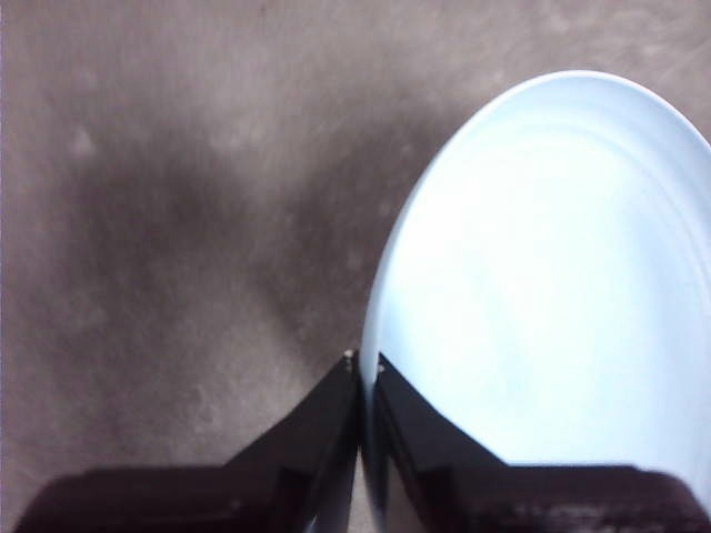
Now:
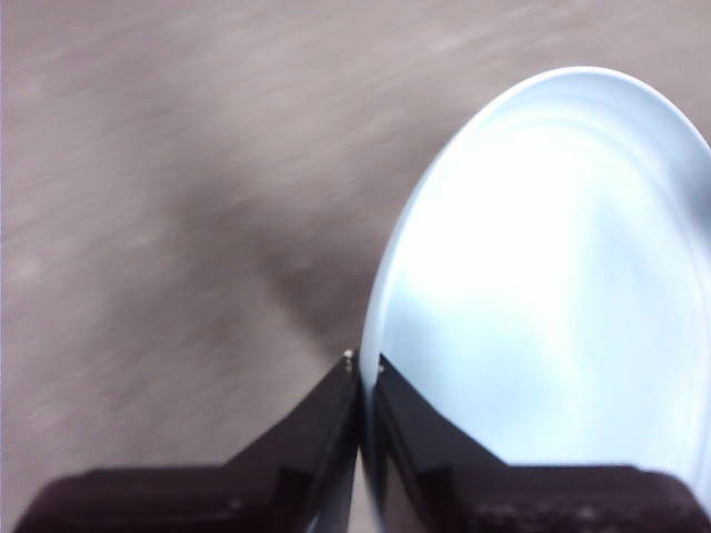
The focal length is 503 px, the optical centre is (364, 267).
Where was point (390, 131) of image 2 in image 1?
[486, 96]
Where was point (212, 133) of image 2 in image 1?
[305, 51]
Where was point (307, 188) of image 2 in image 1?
[397, 133]
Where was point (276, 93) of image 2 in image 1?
[376, 27]
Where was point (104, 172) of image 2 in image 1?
[182, 61]
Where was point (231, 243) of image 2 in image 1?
[313, 172]
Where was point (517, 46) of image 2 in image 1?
[612, 45]
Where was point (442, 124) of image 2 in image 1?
hidden
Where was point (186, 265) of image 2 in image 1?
[261, 184]
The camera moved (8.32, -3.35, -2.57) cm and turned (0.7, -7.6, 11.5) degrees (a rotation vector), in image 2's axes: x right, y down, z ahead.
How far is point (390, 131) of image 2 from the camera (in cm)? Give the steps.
Match in image 1: (486, 96)
Lens distortion: small
With the camera's turn undone = (486, 96) rotated by (-0.7, 7.6, -11.5) degrees = (520, 68)
Parallax in x = 520 - 390 = 130 px
Pixels from centre = 520 - 364 = 156 px
Depth = (focal length * move right - pixels from centre * move ahead) / parallax = (503 * 8.32 - 156 * (-2.57)) / 130 = (4184.96 - (-400.92)) / 130 = 4585.88 / 130 = 35.3 cm
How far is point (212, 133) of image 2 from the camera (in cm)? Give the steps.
Match in image 1: (305, 51)
Lens distortion: small
With the camera's turn undone = (305, 51) rotated by (-0.7, 7.6, -11.5) degrees = (331, 70)
Parallax in x = 331 - 212 = 119 px
Pixels from centre = 331 - 364 = -33 px
Depth = (focal length * move right - pixels from centre * move ahead) / parallax = (503 * 8.32 - (-33) * (-2.57)) / 119 = (4184.96 - 84.81) / 119 = 4100.15 / 119 = 34.5 cm
